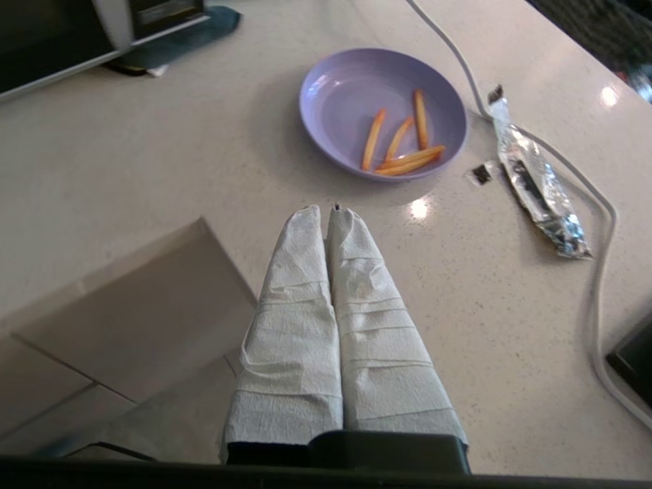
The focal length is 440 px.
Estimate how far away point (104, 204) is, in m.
0.45
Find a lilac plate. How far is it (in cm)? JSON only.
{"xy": [363, 80], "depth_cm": 54.4}
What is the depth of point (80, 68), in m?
0.48
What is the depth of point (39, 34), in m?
0.42
